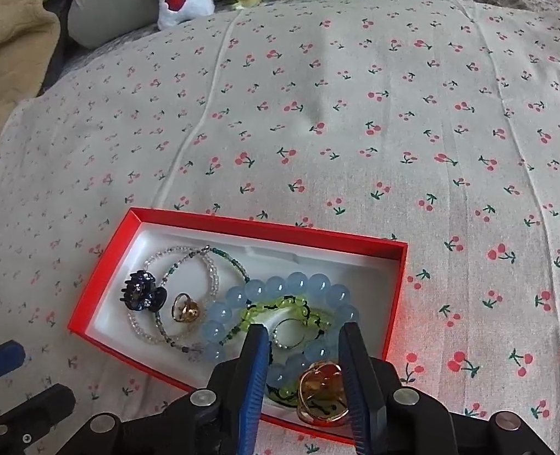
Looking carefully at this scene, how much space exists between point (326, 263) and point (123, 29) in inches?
29.83

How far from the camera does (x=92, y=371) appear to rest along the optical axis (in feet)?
0.670

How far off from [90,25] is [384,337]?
2.794 feet

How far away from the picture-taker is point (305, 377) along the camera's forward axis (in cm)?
12.9

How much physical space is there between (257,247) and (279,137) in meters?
0.122

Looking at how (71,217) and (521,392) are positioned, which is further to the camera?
(71,217)

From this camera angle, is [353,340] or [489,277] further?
[489,277]

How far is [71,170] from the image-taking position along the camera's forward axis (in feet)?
1.154

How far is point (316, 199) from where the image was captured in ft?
0.761

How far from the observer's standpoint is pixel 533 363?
0.136 metres

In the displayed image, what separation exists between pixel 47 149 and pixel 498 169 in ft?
1.920

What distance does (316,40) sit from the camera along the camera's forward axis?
1.034ft

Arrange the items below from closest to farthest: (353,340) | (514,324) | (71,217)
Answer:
(353,340), (514,324), (71,217)

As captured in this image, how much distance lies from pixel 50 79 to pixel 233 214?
0.760m

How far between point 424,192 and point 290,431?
170 millimetres

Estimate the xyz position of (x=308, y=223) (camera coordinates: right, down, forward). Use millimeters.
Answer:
(19, -3, 227)

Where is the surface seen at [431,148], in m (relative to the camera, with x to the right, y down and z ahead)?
(0.116, -0.062, 0.238)

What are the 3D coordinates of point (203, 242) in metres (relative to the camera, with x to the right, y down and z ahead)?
(-0.046, 0.008, 0.198)

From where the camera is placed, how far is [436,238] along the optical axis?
197 millimetres

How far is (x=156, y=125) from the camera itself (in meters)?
0.353

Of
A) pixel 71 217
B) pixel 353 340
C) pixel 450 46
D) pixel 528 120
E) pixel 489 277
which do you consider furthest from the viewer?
pixel 71 217

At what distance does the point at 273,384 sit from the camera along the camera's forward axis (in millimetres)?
141
